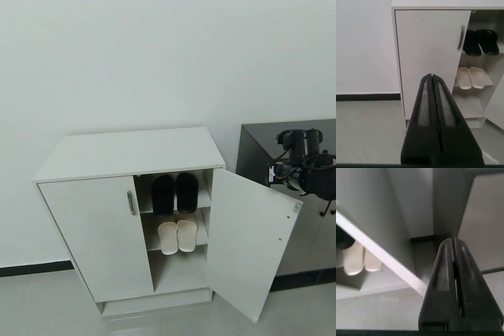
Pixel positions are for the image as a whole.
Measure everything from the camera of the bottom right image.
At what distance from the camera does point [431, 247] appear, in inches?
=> 44.0 inches
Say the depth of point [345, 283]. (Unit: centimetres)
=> 80.9 centimetres
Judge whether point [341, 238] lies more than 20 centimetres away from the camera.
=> Yes
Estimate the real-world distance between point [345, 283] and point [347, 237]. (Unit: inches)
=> 17.9 inches
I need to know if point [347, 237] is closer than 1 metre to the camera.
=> Yes
